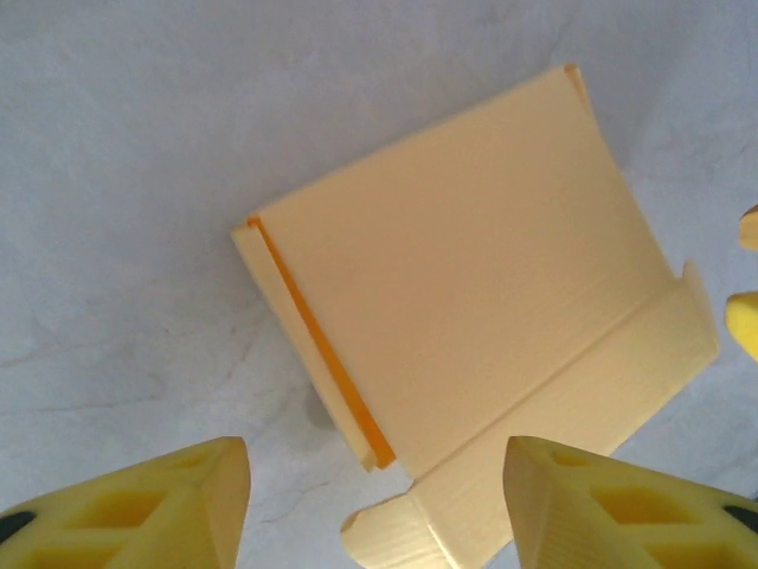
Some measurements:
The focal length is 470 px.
Please find the distance between the mustard-yellow cardboard paper box at <471, 289> and the gripper's fingertips. Report lengths in cm. Digits only. -> 9.1
